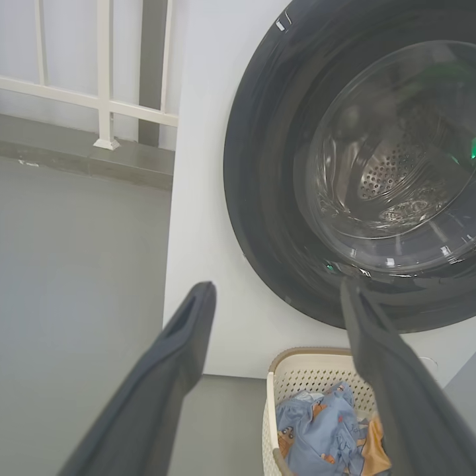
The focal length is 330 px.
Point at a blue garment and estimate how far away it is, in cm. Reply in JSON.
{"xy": [324, 453], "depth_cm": 45.9}
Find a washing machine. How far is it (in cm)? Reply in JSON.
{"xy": [409, 129], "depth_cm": 42.6}
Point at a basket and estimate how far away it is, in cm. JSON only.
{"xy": [306, 369], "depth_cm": 56.0}
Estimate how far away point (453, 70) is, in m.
0.366
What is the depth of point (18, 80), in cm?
102.8
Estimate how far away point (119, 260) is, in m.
0.802
